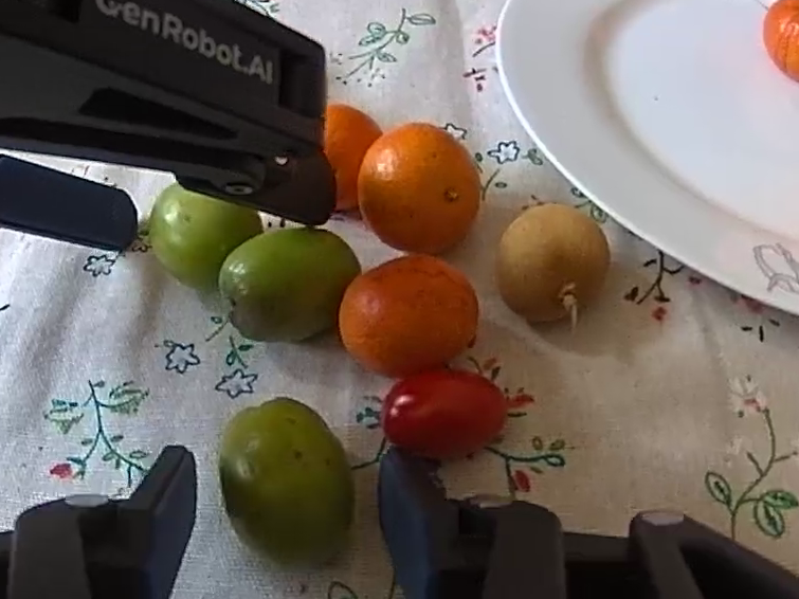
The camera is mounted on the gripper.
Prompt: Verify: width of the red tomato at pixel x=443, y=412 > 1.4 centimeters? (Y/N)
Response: Y

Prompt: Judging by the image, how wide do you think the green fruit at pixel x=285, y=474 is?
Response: approx. 2.6 centimeters

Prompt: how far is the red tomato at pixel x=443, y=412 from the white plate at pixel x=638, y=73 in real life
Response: approx. 14.7 centimeters

